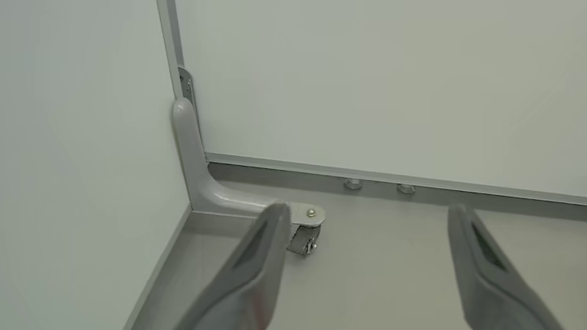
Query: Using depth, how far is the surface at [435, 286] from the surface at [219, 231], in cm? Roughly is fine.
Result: 38 cm
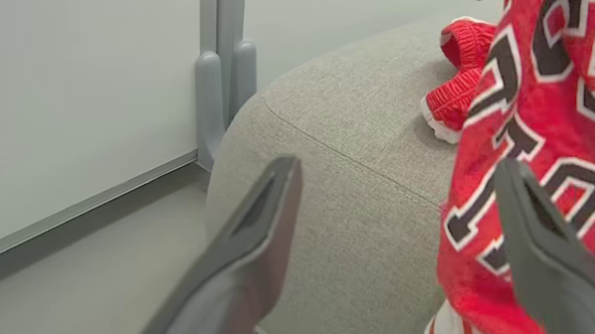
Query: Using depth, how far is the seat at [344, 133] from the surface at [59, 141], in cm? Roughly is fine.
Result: 37 cm
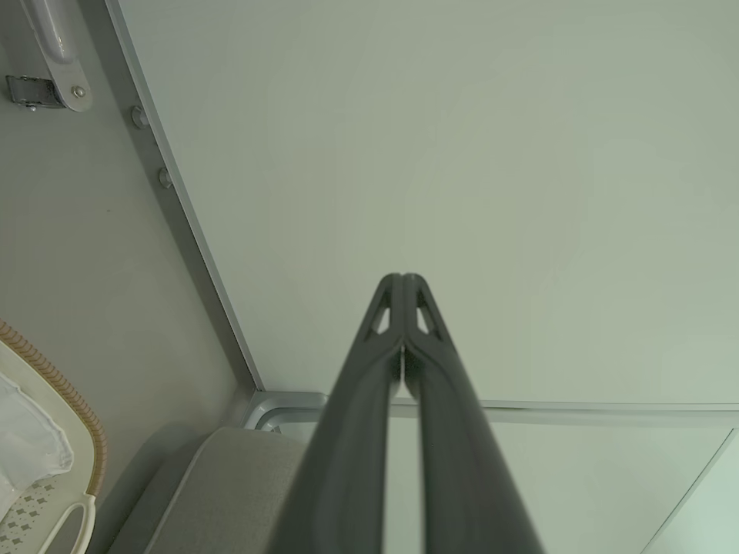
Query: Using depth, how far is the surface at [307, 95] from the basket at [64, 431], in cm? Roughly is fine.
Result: 50 cm
